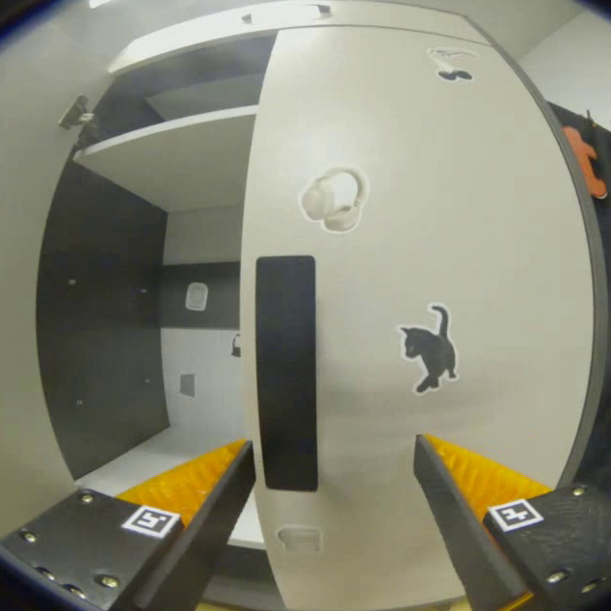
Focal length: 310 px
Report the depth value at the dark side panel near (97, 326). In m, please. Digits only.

0.306

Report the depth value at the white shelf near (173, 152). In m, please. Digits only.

0.278

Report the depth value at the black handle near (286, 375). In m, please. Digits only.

0.143

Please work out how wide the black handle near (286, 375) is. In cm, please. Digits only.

2.9

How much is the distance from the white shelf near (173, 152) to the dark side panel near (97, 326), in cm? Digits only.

25.8

